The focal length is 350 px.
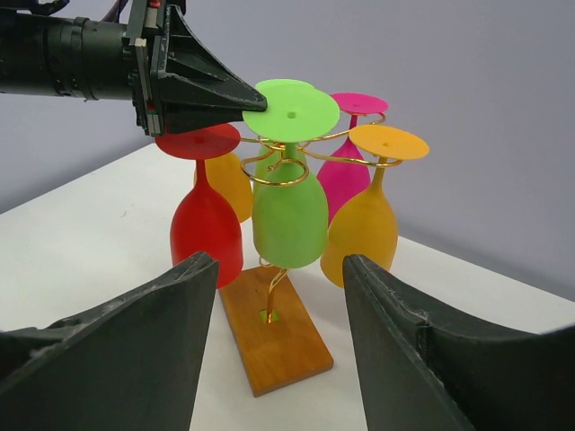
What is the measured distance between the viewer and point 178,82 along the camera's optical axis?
0.800 ft

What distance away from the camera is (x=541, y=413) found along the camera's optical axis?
0.041 metres

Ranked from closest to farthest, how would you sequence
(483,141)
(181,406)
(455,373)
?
1. (455,373)
2. (181,406)
3. (483,141)

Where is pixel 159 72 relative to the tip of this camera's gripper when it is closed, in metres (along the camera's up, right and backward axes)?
(0.114, -0.083, -0.088)

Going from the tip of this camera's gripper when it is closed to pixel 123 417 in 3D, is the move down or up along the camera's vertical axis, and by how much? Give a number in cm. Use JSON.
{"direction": "down", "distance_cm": 2.2}

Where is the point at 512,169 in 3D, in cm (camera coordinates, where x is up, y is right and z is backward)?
(7.6, 39.9, -61.3)

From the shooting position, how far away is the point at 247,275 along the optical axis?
24.25 inches

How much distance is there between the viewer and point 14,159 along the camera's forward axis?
0.759 metres

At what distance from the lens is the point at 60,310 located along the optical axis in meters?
0.555

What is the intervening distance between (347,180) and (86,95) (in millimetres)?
301

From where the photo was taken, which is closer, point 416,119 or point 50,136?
point 416,119

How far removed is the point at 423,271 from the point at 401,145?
42.1cm

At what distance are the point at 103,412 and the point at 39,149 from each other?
918 mm

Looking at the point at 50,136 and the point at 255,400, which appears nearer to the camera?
the point at 255,400

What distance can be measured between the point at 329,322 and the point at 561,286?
47.5 cm

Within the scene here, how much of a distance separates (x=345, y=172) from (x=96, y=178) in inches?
26.86

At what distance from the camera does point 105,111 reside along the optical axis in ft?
2.948

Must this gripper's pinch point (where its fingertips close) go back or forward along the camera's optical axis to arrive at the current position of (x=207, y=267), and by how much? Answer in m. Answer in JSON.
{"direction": "back", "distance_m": 0.019}

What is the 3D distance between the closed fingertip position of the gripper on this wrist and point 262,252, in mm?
220

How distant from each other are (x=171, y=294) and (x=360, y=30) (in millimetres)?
656

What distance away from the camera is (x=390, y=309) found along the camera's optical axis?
8.5 cm

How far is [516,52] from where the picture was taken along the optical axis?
52.4 centimetres

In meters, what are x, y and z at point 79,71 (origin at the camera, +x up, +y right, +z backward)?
(0.102, -0.149, -0.253)

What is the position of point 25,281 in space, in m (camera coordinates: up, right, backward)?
(-0.118, -0.444, -0.597)

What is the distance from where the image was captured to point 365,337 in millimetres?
111

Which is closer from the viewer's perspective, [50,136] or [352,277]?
[352,277]

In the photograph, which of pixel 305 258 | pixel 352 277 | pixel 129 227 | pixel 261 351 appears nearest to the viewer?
pixel 352 277
